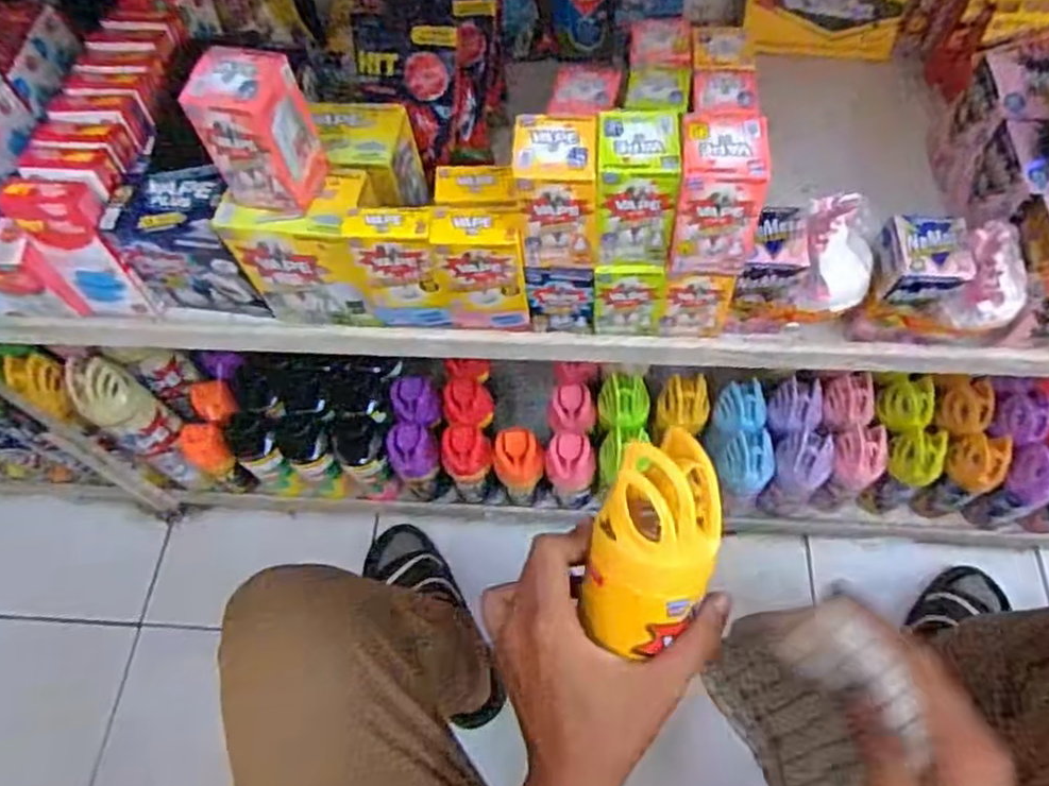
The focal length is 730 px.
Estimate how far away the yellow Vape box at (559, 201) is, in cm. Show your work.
Endpoints: (547, 115), (546, 268)
Physical size ≈ 10.2 cm
Size in the image = √((547 - 546)² + (268 - 115)²) = 153 px
Depth = focal length · physical size / size in the image = 730 · 10.2 / 153 = 48.7 cm
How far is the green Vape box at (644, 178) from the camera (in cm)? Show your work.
Endpoints: (640, 110), (638, 266)
Physical size ≈ 10.3 cm
Size in the image = √((640 - 638)² + (266 - 110)²) = 156 px
Depth = focal length · physical size / size in the image = 730 · 10.3 / 156 = 48.2 cm
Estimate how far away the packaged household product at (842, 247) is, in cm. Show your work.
Endpoints: (833, 195), (848, 310)
Physical size ≈ 8.4 cm
Size in the image = √((848 - 833)² + (310 - 195)²) = 116 px
Depth = focal length · physical size / size in the image = 730 · 8.4 / 116 = 52.9 cm
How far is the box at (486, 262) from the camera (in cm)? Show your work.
Endpoints: (477, 208), (477, 330)
Physical size ≈ 9.1 cm
Size in the image = 330 - 208 = 122 px
Depth = focal length · physical size / size in the image = 730 · 9.1 / 122 = 54.5 cm
